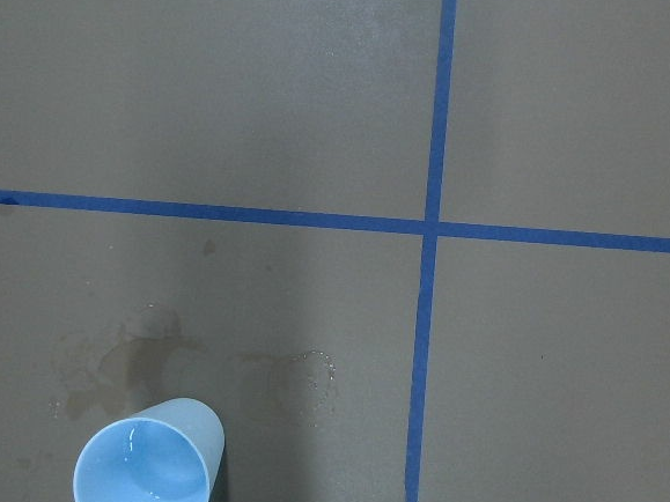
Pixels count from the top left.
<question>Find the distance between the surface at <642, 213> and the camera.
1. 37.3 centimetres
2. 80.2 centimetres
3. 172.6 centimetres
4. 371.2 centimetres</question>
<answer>1</answer>
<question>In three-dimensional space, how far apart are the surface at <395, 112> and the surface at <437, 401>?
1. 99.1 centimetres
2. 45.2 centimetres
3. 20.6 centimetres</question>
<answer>3</answer>
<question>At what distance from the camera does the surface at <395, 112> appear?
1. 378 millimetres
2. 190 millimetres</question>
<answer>1</answer>
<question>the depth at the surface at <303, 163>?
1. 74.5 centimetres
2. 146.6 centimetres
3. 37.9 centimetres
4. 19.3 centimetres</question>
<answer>3</answer>
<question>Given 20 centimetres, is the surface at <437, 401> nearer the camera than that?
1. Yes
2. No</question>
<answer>2</answer>
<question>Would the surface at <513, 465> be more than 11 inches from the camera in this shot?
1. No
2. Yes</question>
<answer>2</answer>
